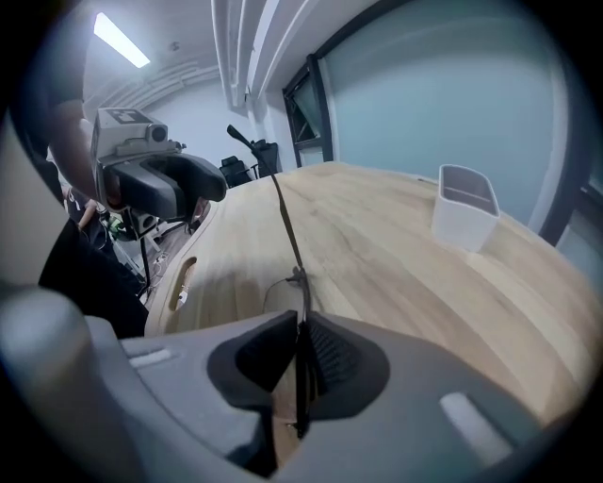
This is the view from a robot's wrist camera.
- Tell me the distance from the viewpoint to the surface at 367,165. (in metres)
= 1.048
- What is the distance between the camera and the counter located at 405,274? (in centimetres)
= 13.5
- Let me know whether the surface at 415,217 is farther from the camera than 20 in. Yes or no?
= No.
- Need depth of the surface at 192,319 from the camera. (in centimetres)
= 13.1
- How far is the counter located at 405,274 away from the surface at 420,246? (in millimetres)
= 60
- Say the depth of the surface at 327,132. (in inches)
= 48.8
